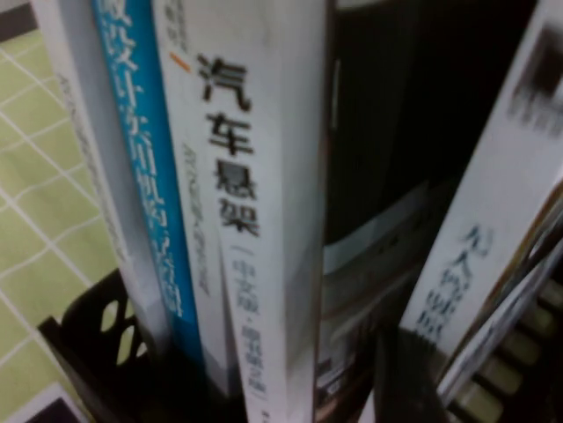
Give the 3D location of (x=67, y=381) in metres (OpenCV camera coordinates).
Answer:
(-0.109, 0.086, 0.282)

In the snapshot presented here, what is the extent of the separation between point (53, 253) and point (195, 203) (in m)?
0.229

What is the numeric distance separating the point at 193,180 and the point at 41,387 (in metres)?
0.207

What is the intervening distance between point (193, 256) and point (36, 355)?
0.599ft

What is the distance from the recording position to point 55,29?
0.389 feet

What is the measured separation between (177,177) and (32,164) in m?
0.279

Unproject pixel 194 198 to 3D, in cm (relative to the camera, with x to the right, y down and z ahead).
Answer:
(-2.0, -0.5, 13.4)

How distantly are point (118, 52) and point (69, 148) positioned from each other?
29.3cm

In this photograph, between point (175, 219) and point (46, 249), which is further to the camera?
point (46, 249)

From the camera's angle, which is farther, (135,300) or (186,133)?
(135,300)

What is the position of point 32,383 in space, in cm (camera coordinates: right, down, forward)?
(-12.7, 8.7, 28.1)

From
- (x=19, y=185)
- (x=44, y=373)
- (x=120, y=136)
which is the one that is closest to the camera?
(x=120, y=136)

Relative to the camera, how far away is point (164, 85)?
11.4 cm

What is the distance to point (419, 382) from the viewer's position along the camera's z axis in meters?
0.089

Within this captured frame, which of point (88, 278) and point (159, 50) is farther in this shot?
point (88, 278)

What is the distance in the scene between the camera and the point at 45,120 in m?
0.401

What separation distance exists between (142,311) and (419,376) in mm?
142

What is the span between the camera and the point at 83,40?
11.9 centimetres

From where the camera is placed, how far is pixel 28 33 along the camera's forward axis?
46.5 centimetres

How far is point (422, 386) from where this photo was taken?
88 mm

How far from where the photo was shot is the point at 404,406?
0.269ft

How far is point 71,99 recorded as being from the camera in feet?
0.445

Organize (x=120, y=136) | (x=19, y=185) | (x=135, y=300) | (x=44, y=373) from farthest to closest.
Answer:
1. (x=19, y=185)
2. (x=44, y=373)
3. (x=135, y=300)
4. (x=120, y=136)
